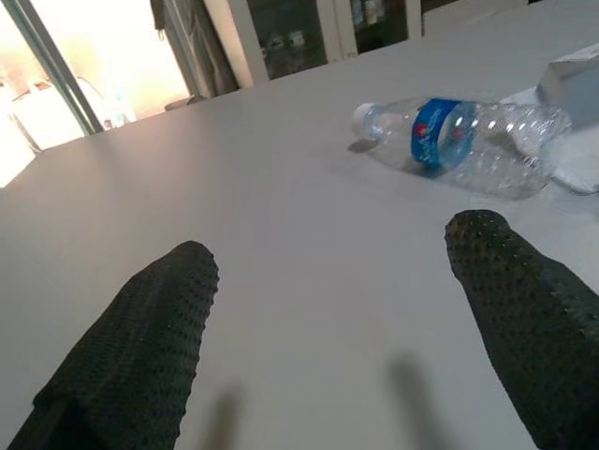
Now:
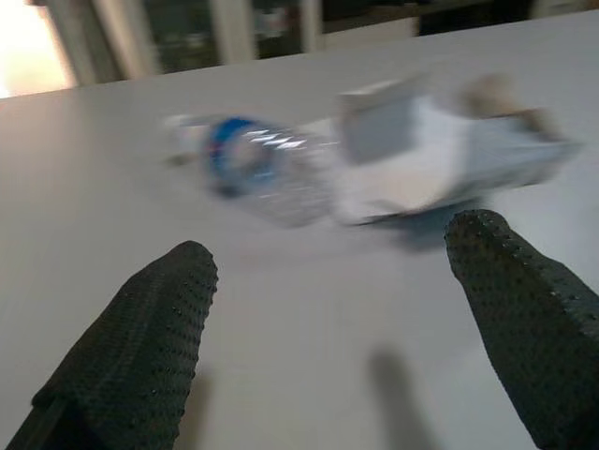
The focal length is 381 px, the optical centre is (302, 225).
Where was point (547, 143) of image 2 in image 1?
out of view
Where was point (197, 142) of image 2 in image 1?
[390, 127]
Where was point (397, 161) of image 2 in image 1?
out of view
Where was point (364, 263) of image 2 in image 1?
out of view
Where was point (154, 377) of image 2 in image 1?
on the gripper
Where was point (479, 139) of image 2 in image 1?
out of view
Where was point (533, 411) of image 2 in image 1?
on the gripper
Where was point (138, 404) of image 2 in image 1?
on the gripper
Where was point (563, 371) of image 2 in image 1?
on the gripper
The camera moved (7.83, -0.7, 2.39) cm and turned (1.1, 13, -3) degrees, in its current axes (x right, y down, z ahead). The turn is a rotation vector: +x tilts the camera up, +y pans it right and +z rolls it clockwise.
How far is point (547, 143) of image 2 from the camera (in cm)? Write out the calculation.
In image 1: out of view, so can't triangulate
Depth: about 16.7 cm
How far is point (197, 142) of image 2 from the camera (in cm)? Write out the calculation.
In image 1: (390, 127)
Lens distortion: small
Without the rotation = (390, 127) rotated by (-1.1, -13, 3) degrees = (306, 140)
Parallax in x = 306 - 197 = 109 px
Pixels from centre = 306 - 302 = 4 px
Depth = (focal length * move right - pixels from centre * move ahead) / parallax = (381 * 7.83 - 4 * 2.39) / 109 = (2983.23 - 9.56) / 109 = 2973.67 / 109 = 27.3 cm
